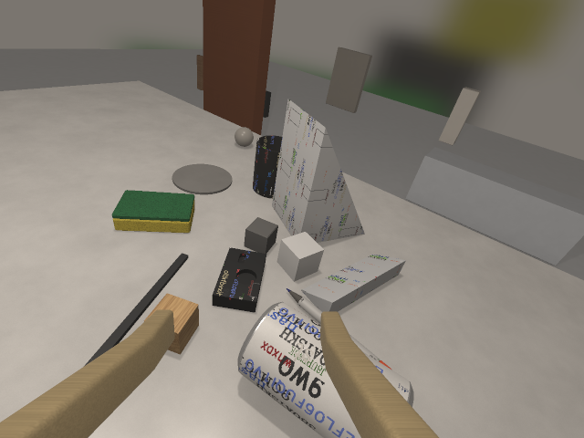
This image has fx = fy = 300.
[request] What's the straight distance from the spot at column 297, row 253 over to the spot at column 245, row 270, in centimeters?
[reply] 6.3
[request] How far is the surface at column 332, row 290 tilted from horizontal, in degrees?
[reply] 31
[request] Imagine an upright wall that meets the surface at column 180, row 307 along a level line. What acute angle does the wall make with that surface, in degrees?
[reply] 90
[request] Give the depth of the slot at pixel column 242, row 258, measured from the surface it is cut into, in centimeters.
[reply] 0.6
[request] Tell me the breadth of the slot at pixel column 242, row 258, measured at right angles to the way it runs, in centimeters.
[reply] 0.8
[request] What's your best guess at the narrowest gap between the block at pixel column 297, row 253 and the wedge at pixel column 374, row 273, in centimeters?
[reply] 1.3
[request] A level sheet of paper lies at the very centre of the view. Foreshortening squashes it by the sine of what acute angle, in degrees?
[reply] 35
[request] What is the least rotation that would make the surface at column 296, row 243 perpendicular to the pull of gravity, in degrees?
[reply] 0
